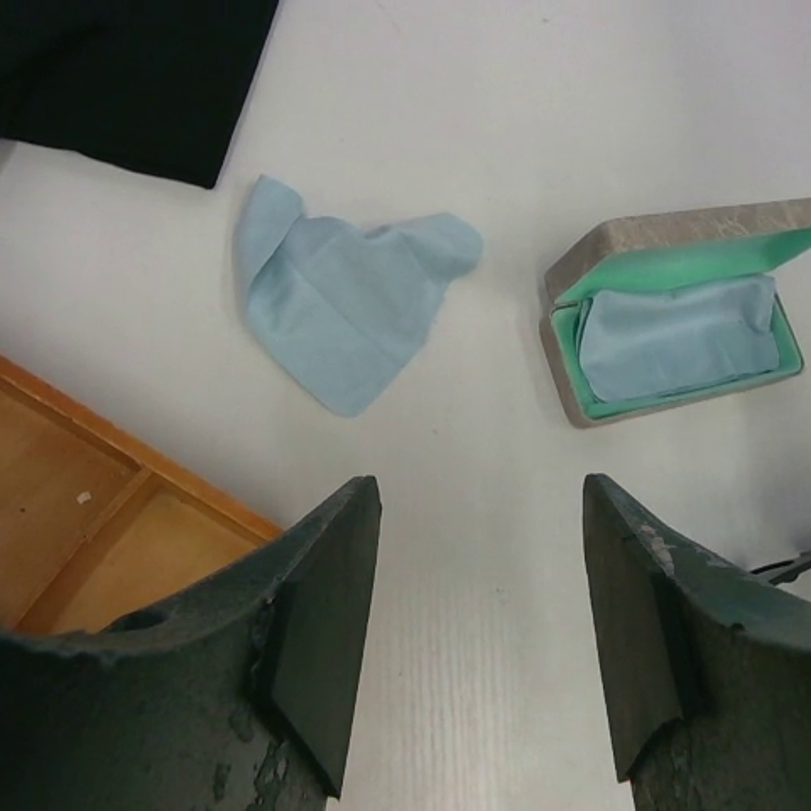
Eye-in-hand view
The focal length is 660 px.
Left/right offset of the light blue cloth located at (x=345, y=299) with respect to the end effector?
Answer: Left: 6.5 cm
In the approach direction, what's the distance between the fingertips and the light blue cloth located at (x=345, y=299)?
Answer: 15.9 cm
